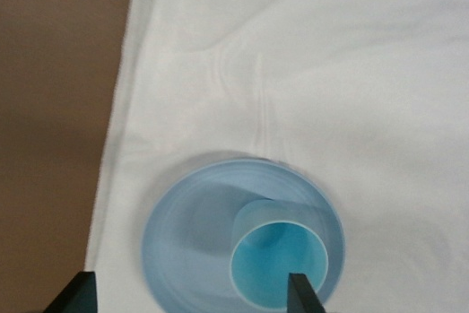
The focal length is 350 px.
Question: Check the distance from my fingertips to the cup @ (277, 242).
A: 334 mm
B: 188 mm
C: 106 mm
Answer: B

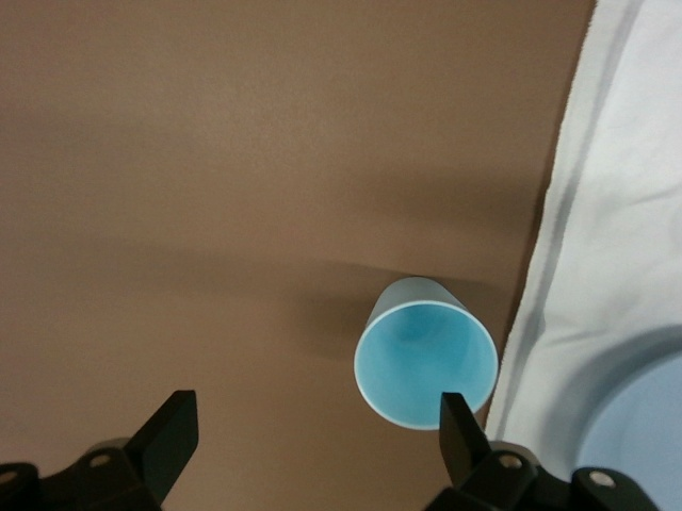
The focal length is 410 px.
Question: Check the distance from my fingertips to the cup @ (422, 348).
A: 706 mm
B: 1525 mm
C: 151 mm
D: 327 mm
Answer: C

